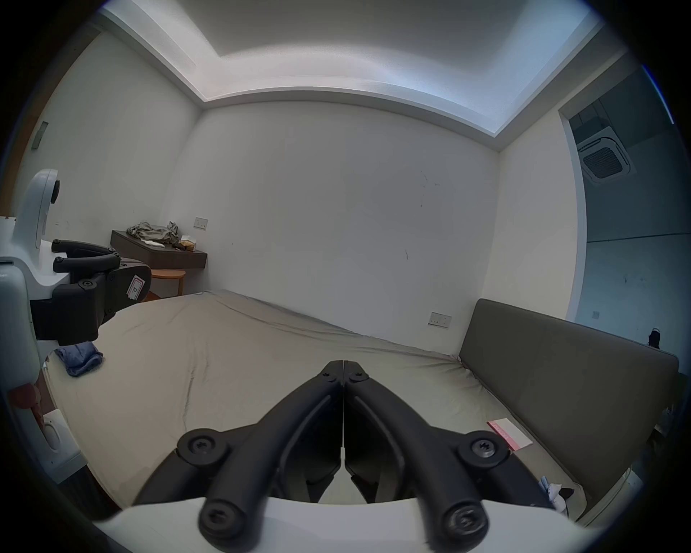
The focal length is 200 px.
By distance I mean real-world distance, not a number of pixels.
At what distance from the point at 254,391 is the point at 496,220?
1915 millimetres

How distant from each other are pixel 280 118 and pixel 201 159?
2.984ft

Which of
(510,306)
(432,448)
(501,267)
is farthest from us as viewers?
(501,267)

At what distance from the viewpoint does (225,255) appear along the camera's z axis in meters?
1.531

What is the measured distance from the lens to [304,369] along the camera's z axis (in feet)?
2.623

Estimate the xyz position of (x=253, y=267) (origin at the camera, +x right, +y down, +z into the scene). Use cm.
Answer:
(-72.6, -7.4, 151.3)

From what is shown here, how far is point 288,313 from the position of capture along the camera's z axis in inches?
56.71

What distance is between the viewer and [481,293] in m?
1.382

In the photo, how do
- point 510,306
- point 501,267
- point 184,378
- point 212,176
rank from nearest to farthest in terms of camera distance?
1. point 184,378
2. point 510,306
3. point 501,267
4. point 212,176

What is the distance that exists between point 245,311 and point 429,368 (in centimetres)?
121.4

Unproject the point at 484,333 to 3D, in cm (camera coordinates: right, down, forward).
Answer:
(93.1, 37.8, 113.0)

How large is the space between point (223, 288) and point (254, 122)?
1580mm

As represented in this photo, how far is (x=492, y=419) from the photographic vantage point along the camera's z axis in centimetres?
60.6

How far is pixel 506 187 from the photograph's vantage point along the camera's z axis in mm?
1205

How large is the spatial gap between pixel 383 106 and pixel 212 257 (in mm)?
1966

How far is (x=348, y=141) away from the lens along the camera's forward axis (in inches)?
55.54

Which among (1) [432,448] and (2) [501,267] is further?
(2) [501,267]

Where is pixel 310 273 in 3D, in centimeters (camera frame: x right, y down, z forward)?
(-25.8, -2.9, 147.9)

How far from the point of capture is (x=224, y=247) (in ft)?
5.016

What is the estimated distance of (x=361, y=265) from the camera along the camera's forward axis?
1.449 metres

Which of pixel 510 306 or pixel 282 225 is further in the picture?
pixel 282 225

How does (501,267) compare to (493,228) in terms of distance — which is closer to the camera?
(501,267)

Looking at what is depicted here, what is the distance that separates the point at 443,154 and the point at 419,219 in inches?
24.93
